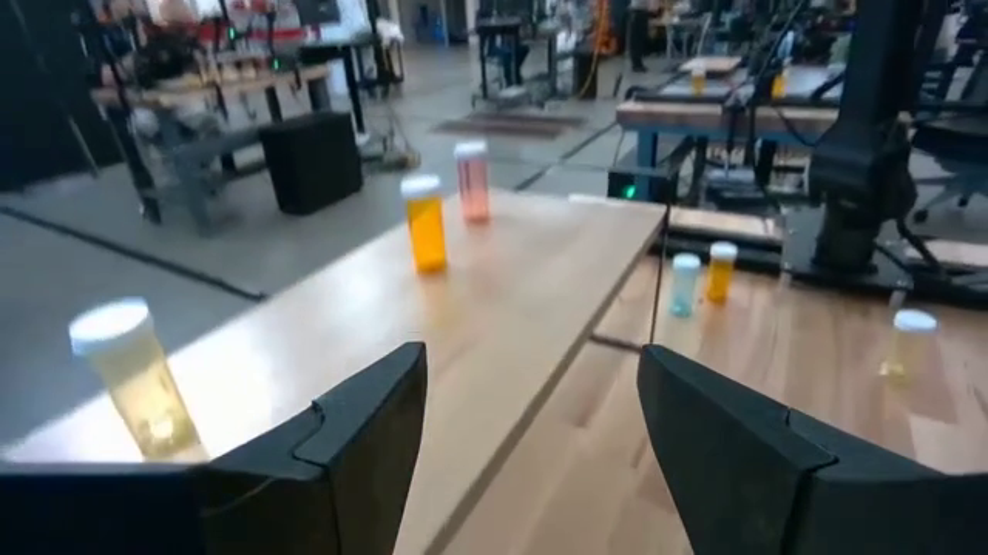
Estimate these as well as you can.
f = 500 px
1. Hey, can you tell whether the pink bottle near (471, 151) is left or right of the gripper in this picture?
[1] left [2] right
[1] left
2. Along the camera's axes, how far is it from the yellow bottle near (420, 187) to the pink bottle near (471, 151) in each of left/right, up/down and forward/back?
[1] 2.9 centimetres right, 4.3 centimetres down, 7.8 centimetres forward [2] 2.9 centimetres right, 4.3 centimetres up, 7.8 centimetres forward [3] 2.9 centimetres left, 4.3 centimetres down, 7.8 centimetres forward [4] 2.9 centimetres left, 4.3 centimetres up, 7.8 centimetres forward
[2] 2.9 centimetres right, 4.3 centimetres up, 7.8 centimetres forward
